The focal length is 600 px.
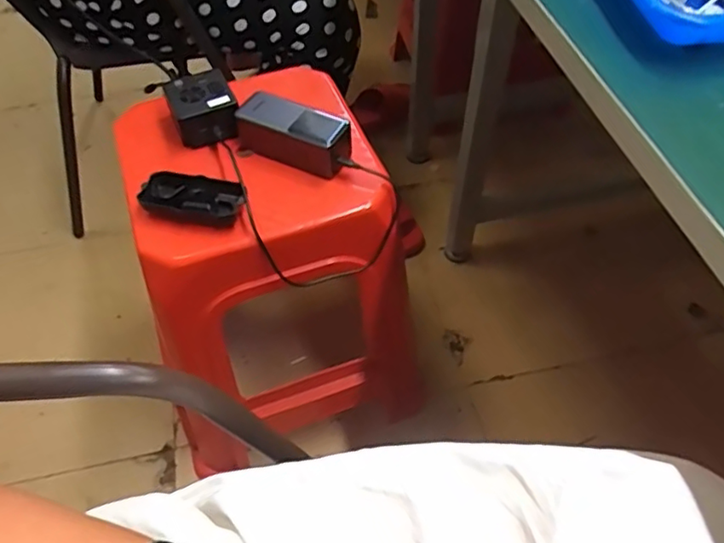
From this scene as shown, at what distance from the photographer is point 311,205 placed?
67.8 centimetres

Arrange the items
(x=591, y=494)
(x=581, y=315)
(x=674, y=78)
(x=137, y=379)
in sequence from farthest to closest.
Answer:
(x=581, y=315)
(x=137, y=379)
(x=674, y=78)
(x=591, y=494)

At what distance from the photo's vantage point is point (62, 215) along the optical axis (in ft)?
4.323

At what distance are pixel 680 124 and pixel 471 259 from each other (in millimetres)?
901

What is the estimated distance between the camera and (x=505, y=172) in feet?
4.166

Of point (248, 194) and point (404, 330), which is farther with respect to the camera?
point (404, 330)

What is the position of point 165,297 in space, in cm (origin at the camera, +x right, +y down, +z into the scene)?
(-21.3, 2.8, 65.0)

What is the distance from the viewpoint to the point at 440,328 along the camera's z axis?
113.3 centimetres

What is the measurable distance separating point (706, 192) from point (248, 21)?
829 mm

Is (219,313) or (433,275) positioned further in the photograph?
(433,275)

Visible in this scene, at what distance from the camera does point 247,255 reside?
65.0cm

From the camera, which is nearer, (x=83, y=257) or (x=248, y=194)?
(x=248, y=194)

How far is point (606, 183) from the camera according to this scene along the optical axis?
1.256m

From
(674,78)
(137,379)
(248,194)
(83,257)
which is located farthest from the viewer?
(83,257)

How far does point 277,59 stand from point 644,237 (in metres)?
0.811

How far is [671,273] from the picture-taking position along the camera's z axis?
3.908 feet

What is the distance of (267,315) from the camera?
3.937 feet

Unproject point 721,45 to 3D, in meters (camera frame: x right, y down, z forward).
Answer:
(0.225, -0.141, 0.374)

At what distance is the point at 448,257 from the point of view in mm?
1230

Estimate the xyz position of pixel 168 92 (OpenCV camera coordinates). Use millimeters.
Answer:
(-245, -226, 755)

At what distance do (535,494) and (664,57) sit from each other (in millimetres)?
280

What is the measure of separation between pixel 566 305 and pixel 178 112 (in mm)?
819

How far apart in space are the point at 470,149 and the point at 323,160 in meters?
0.386
